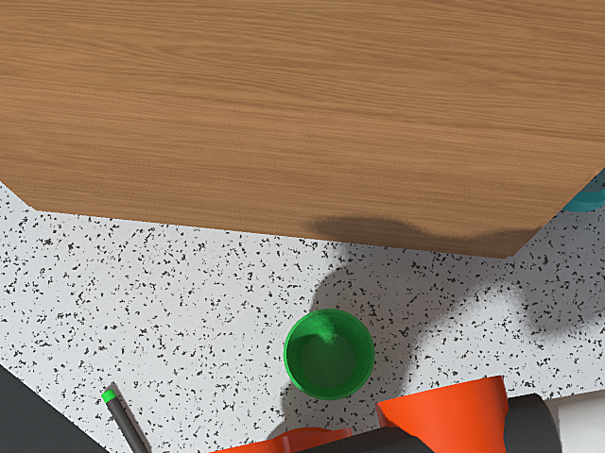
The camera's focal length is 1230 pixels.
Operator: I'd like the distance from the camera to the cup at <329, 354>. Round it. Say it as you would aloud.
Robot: One hundred twenty-five centimetres
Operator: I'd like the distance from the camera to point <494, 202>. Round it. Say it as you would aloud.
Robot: One hundred one centimetres
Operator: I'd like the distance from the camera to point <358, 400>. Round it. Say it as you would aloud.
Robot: One hundred twenty-four centimetres
